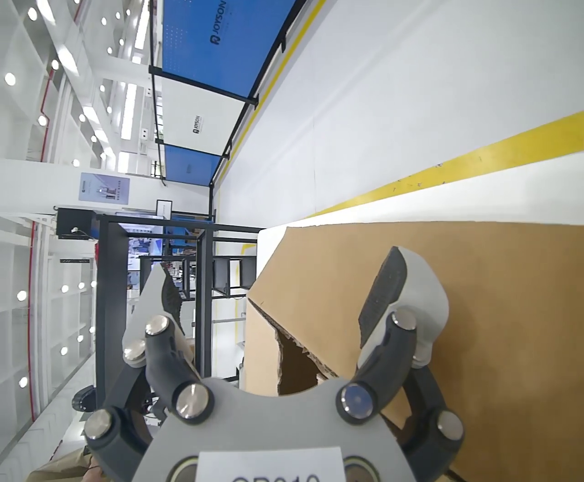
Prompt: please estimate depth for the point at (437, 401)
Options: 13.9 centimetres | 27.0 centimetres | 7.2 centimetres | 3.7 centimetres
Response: 7.2 centimetres

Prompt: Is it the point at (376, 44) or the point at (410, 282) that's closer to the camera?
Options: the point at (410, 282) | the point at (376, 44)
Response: the point at (410, 282)

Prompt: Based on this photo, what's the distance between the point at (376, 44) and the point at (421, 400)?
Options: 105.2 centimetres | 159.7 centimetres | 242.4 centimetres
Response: 159.7 centimetres

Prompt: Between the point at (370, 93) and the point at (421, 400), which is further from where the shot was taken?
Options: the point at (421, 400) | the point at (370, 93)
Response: the point at (370, 93)

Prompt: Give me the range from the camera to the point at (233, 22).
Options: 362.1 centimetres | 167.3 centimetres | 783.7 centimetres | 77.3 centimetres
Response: 167.3 centimetres

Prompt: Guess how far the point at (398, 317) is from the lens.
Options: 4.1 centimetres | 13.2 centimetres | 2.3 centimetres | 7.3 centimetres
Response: 7.3 centimetres

